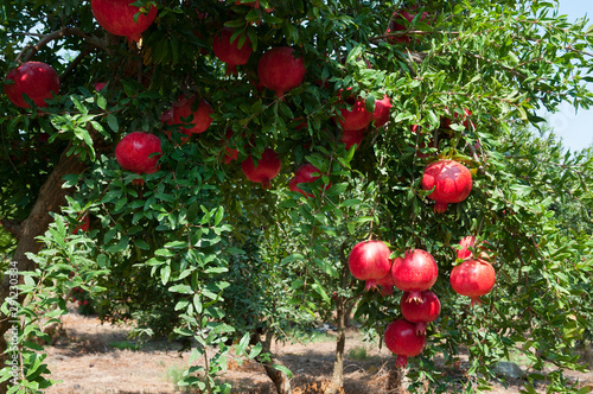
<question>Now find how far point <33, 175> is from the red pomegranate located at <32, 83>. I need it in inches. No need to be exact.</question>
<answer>12</answer>
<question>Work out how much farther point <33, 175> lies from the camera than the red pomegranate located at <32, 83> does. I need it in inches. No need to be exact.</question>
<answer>10</answer>
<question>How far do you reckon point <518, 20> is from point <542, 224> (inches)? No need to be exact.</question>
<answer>14</answer>
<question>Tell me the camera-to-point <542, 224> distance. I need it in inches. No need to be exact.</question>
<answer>41</answer>
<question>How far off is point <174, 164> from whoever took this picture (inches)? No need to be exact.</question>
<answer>40</answer>
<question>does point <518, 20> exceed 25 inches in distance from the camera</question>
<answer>Yes</answer>
